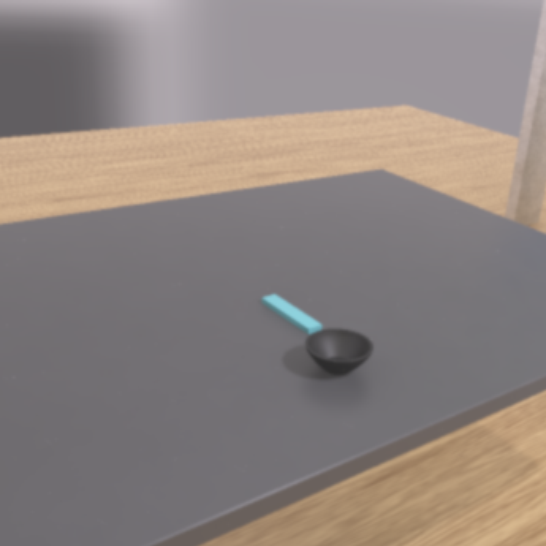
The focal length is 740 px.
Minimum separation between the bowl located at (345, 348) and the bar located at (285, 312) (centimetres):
6
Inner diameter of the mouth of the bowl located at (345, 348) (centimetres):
8
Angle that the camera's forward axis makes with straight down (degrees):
66
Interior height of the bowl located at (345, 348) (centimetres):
3
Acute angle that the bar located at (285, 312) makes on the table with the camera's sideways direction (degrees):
55
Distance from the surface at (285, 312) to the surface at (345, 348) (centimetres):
14
